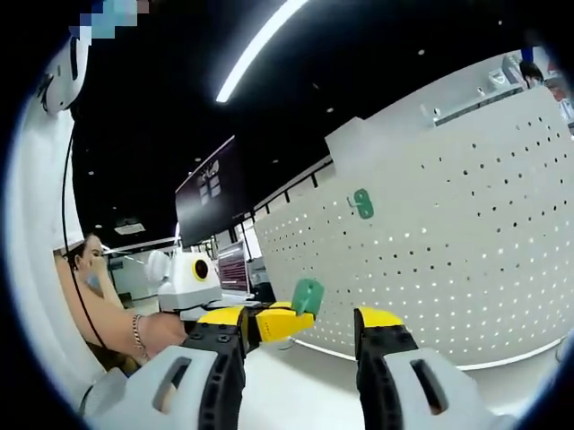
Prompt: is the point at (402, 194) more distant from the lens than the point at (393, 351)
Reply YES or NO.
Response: YES

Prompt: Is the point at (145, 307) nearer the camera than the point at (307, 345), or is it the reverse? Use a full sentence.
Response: Of the point at (145, 307) and the point at (307, 345), the one in front from the camera's view is the point at (307, 345).

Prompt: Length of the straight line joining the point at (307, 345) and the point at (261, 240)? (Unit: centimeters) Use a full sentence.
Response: The real-world distance between the point at (307, 345) and the point at (261, 240) is approximately 32.2cm.

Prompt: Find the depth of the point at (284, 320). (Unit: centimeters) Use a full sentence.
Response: The point at (284, 320) sits 14.5cm from the camera.

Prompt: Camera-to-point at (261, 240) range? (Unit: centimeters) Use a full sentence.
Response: In this image, the depth of the point at (261, 240) is roughly 51.4cm.

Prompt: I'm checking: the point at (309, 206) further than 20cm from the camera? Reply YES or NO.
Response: YES

